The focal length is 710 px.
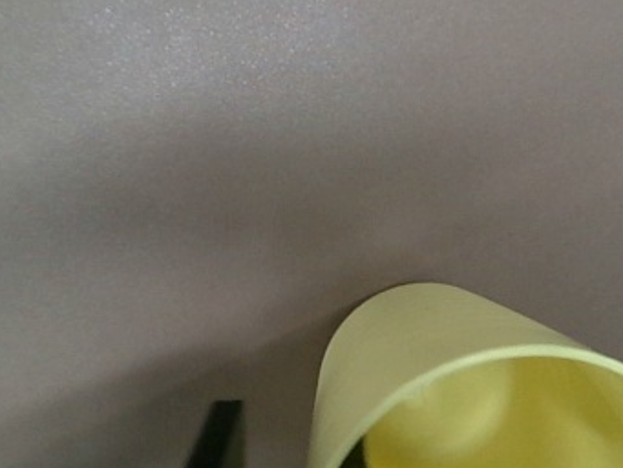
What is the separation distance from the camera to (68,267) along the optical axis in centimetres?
19.6

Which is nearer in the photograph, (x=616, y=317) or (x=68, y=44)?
(x=68, y=44)

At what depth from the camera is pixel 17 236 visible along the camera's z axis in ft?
0.635

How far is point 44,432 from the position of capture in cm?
20.5

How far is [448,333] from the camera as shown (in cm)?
14.3

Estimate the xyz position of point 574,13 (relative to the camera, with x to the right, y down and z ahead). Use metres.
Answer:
(0.075, -0.063, 0.196)

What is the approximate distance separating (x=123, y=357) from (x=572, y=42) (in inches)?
6.13

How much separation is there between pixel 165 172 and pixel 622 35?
13.6cm

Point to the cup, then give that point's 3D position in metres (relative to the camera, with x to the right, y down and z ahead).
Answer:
(472,351), at (0.029, 0.021, 0.128)

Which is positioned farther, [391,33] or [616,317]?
[616,317]

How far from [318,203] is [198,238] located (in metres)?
0.035

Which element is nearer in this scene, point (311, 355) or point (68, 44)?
point (68, 44)

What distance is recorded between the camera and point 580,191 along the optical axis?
0.206m

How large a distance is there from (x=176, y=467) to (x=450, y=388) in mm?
82

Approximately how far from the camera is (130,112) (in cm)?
19.0

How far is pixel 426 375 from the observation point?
4.93 inches

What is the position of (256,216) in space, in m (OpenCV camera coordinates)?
(-0.015, -0.005, 0.198)

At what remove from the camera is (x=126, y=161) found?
0.192 meters
